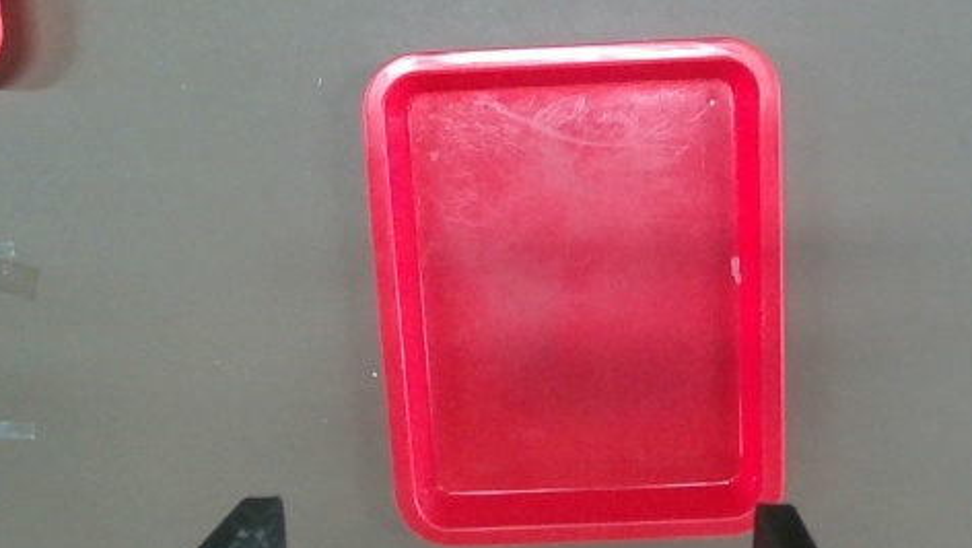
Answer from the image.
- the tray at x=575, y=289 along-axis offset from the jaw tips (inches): 15
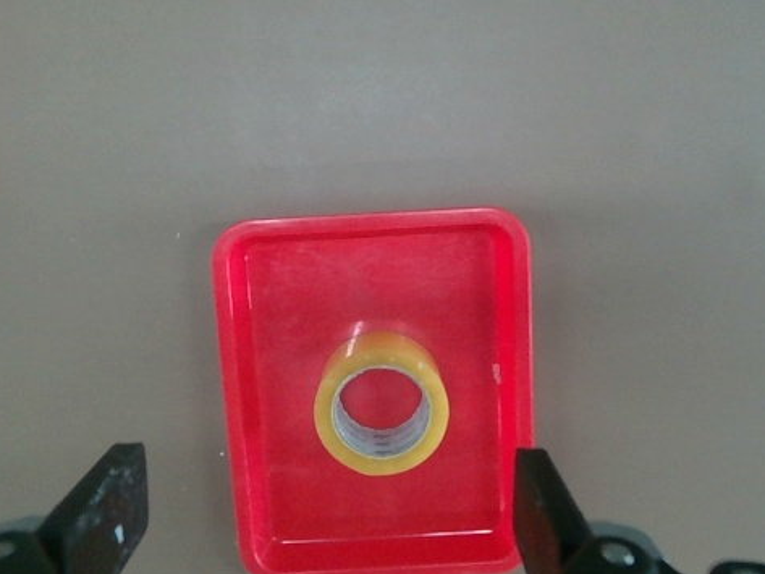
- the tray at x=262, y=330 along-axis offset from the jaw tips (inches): 15
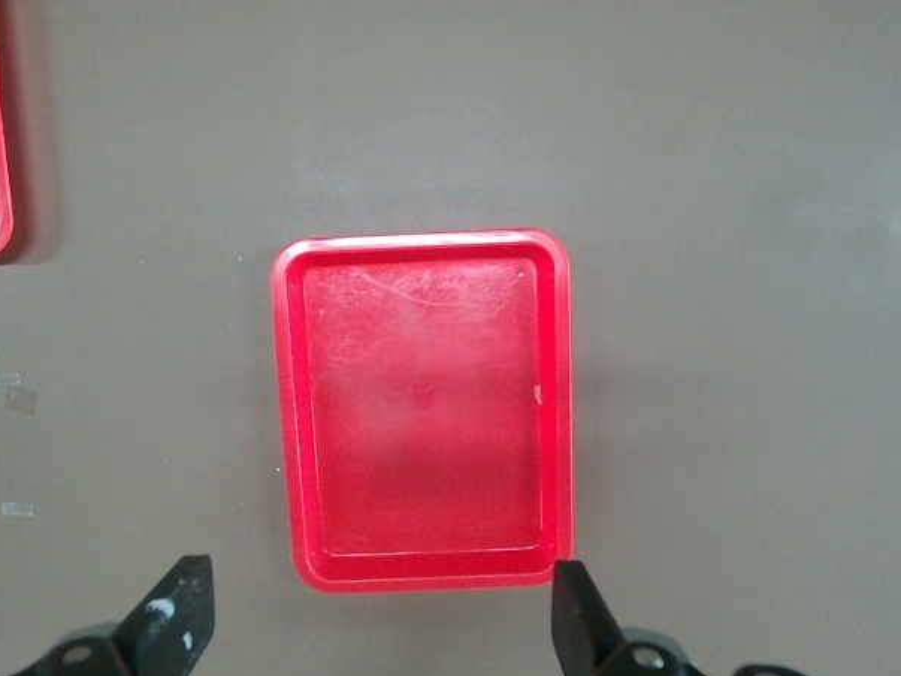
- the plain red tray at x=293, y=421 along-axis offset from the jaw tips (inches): 15
